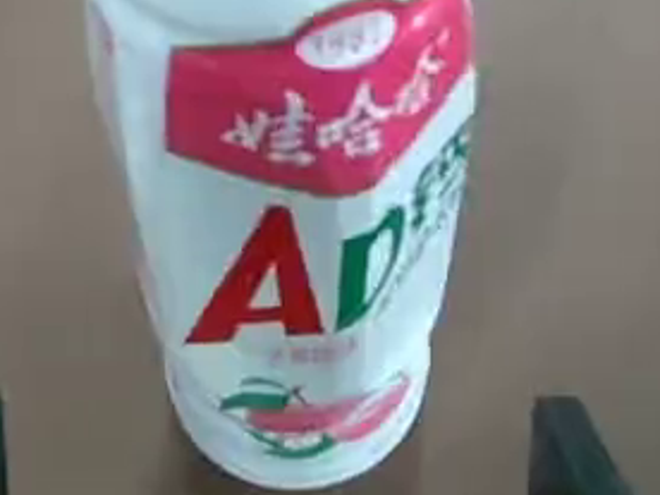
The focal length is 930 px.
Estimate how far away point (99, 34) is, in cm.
13.4
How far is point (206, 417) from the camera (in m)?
0.21
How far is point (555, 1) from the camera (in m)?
0.34
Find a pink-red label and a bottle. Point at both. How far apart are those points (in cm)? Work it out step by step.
Pink-red label: at (314, 111), depth ~ 12.0 cm
Bottle: at (283, 68), depth ~ 11.5 cm
Offset across the image ~ 0.7 cm
Depth offset = 12.0 - 11.5 = 0.5 cm
Total distance = sqrt(offset across the image**2 + depth offset**2) = sqrt(0.7**2 + 0.5**2) = 0.9 cm
